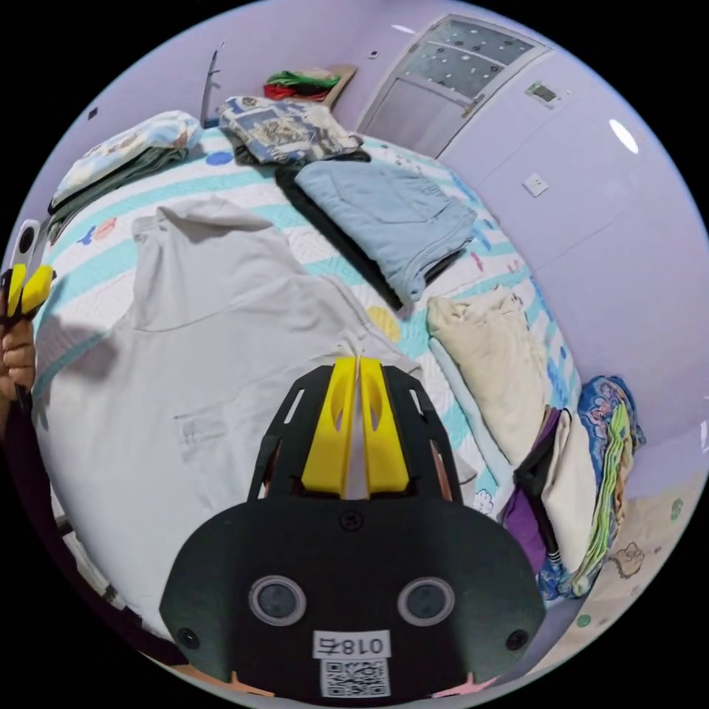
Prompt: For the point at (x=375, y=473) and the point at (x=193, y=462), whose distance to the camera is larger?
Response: the point at (x=193, y=462)

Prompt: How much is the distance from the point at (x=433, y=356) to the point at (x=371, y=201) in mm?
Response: 263 mm

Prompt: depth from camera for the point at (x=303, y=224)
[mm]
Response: 271 mm

